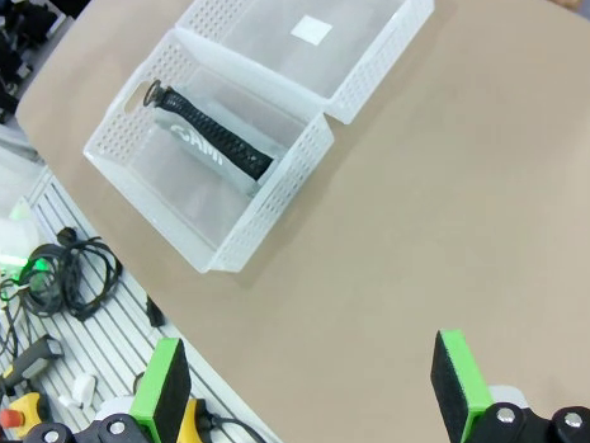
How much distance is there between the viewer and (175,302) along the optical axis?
55.5cm

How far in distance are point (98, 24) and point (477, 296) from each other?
0.833 metres

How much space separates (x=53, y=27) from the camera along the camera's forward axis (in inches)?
111.84

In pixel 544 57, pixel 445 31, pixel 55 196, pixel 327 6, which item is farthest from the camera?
pixel 55 196

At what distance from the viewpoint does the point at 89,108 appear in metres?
0.736

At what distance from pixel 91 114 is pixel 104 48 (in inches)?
5.78

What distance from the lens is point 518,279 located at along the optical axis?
40.8cm

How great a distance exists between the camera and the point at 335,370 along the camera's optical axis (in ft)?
1.497

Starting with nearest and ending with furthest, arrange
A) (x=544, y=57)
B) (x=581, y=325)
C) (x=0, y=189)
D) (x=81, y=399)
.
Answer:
(x=581, y=325) < (x=544, y=57) < (x=81, y=399) < (x=0, y=189)

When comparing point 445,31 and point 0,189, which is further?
point 0,189

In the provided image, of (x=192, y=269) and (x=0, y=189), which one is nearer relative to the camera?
(x=192, y=269)

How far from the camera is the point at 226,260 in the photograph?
488 mm

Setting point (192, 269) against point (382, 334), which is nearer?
point (382, 334)

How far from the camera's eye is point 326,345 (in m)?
0.467

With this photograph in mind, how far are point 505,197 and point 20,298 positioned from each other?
87.2 cm

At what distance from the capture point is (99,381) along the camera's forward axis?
743 mm

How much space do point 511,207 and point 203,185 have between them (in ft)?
1.215

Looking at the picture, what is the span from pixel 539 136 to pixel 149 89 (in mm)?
497

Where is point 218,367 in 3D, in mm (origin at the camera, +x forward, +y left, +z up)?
(509, 88, -167)

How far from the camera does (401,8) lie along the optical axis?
455mm

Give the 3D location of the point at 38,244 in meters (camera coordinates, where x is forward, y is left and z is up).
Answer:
(0.892, 0.552, -0.050)

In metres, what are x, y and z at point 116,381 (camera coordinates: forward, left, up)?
(0.727, 0.310, -0.276)

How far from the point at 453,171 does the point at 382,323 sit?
172 mm
